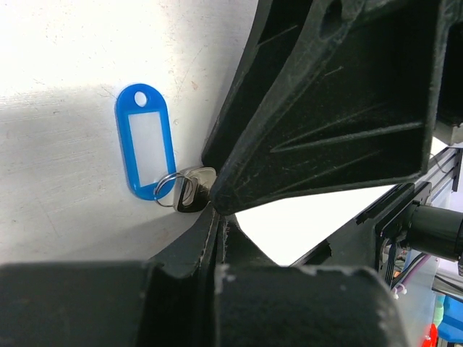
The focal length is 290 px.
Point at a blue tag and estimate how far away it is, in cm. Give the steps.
Position in the image: (145, 136)
Opposite edges: (137, 84), (155, 199)
Size in the image = sqrt((155 - 137)^2 + (199 - 84)^2) = 116 px
Real size: about 4.9 cm
Depth = focal length * real size / size in the image = 290 * 4.9 / 116 = 12.2 cm
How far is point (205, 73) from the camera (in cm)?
13.5
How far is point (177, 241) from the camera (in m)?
0.094
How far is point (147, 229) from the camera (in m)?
0.127
